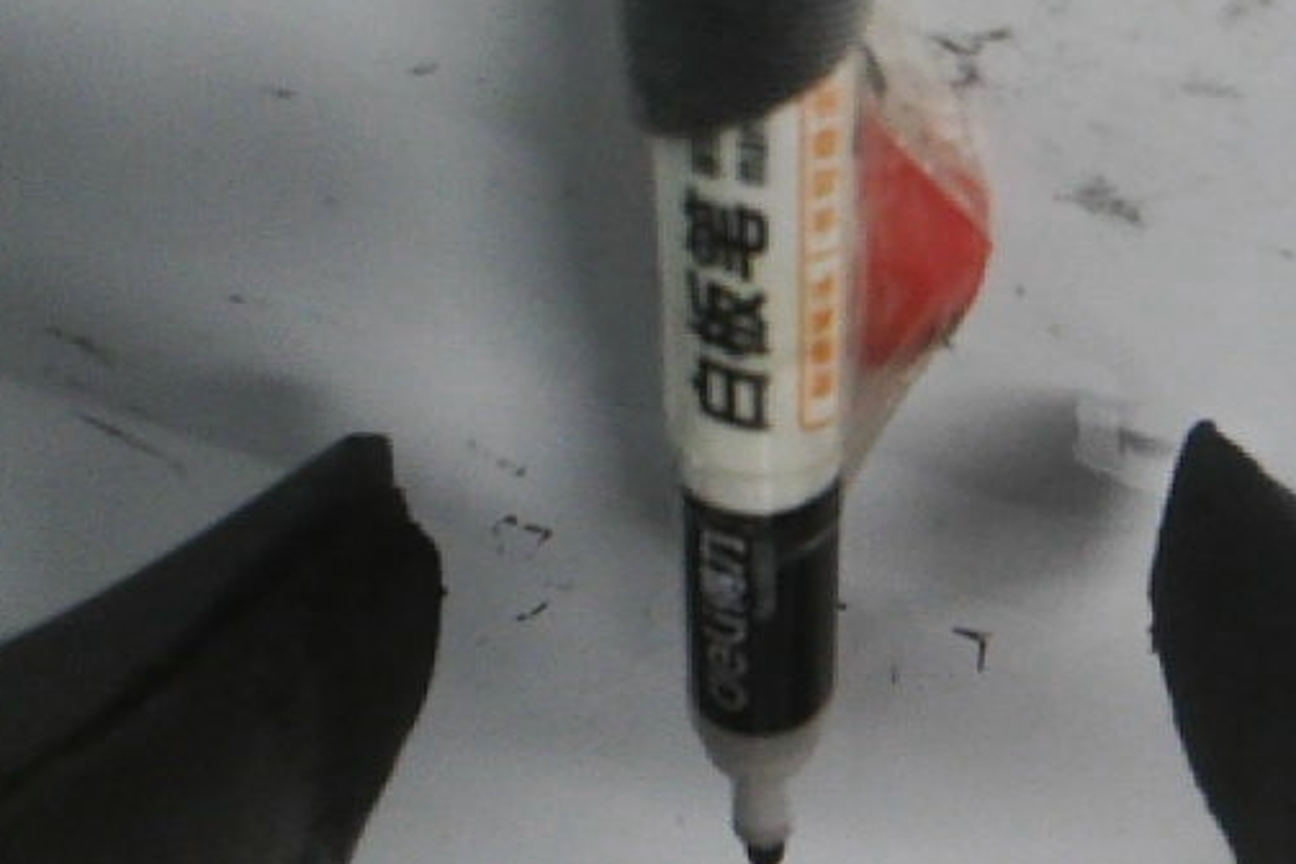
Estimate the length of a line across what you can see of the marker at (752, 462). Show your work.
Actual size ~ 1.4 cm
Edge pixels: (680, 460), (842, 465)
Size in pixels = sqrt((842 - 680)**2 + (465 - 460)**2) = 162 px
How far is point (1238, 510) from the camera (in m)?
0.103
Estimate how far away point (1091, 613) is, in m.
0.147
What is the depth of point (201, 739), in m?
0.077
